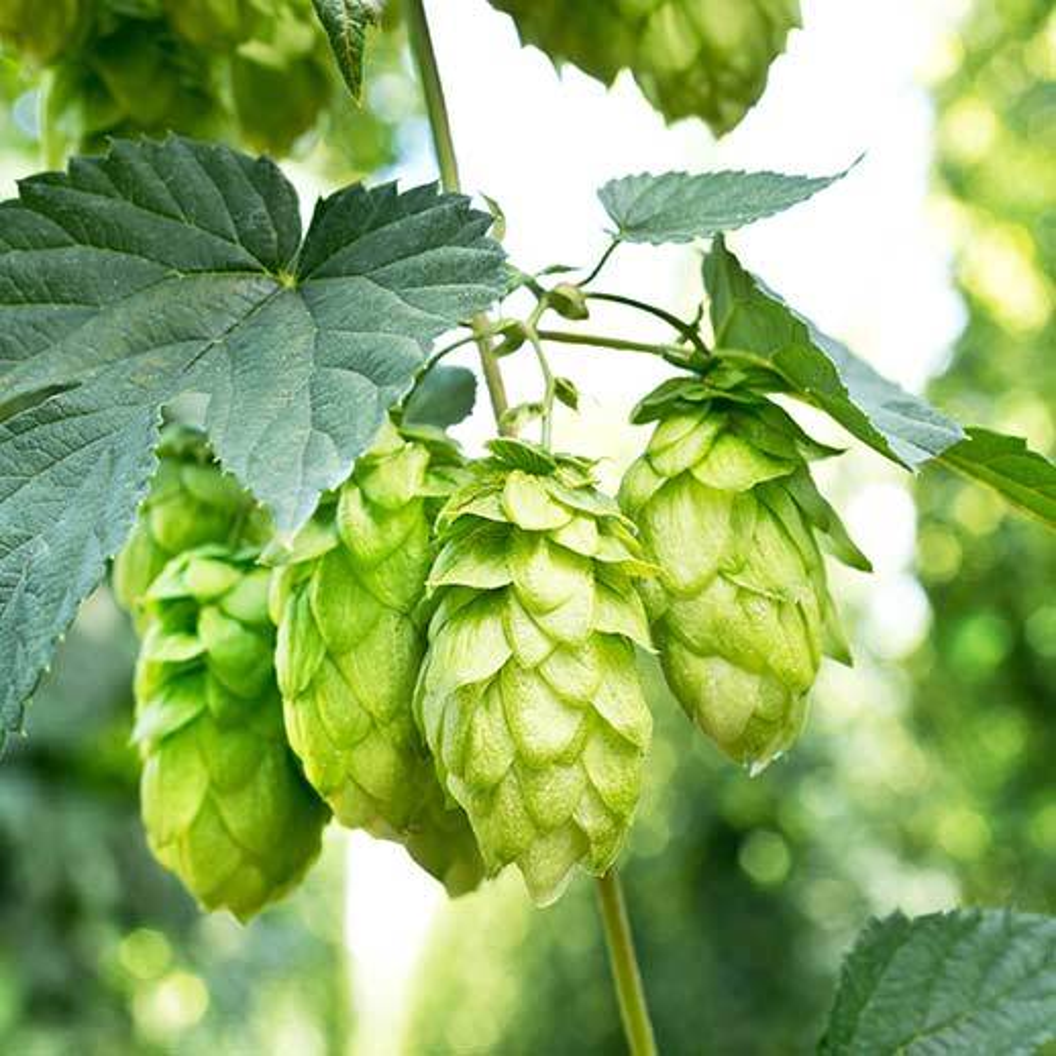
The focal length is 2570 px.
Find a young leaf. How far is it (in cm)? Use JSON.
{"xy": [820, 367], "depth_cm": 30.5}
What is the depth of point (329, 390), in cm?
28.8
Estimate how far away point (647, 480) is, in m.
0.317
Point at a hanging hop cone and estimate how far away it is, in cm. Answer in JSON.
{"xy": [370, 653], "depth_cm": 30.7}
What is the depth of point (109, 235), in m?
0.315
